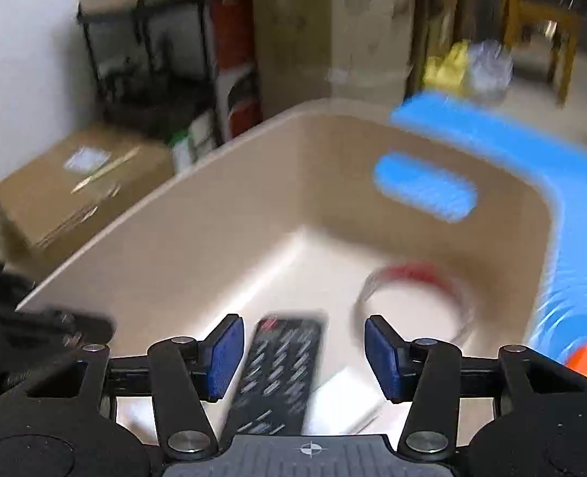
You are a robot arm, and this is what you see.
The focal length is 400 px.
Question: From this vantage point, how far off is the spot at pixel (538, 387) in m?
Answer: 0.075

Question: How far does the remote seen at (280, 371) lie from the point of view of this shot in m?
Answer: 0.240

Question: Which lies at a shorter distance from the camera: the spot at pixel (370, 18) or the bin seen at (204, 220)?
Answer: bin seen at (204, 220)

Question: From the camera, how far is the spot at pixel (492, 296) in m?
Answer: 0.275

Question: Of the spot at pixel (329, 385) and the spot at pixel (394, 322), which has the smaller depth?
Answer: spot at pixel (329, 385)

Question: Using depth, how far is the bin seen at (204, 220) from the remote seen at (280, 371) in m?
Answer: 0.108

Question: between the spot at pixel (248, 376) and the spot at pixel (579, 289) which is further from camera
Answer: spot at pixel (579, 289)

